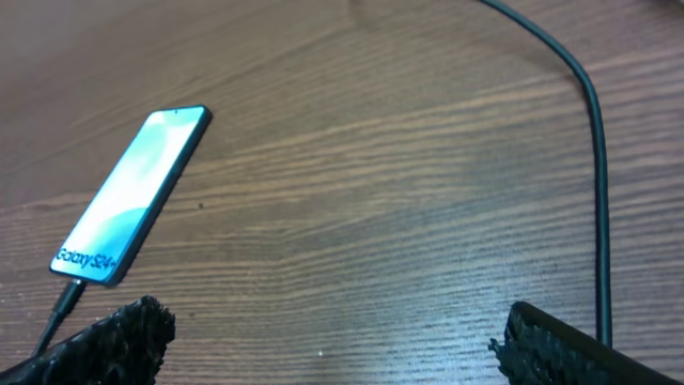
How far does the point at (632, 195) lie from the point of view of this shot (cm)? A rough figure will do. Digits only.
15
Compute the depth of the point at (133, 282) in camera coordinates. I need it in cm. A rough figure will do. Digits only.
23
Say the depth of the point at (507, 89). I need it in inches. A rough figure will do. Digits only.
8
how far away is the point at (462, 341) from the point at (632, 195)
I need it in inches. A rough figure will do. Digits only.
4
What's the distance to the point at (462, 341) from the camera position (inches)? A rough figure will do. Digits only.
6
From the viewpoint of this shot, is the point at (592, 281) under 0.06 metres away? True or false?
false
